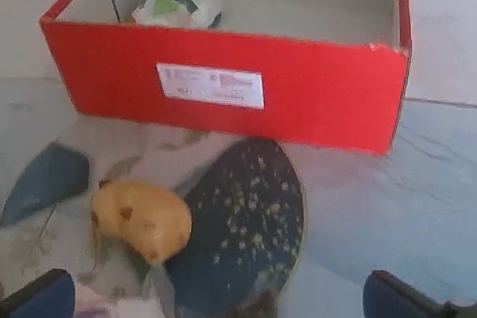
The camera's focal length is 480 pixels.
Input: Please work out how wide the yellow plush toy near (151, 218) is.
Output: 4.3 centimetres
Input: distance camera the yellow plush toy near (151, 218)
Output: 30.2 centimetres
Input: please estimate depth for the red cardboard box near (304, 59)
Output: 31.1 centimetres
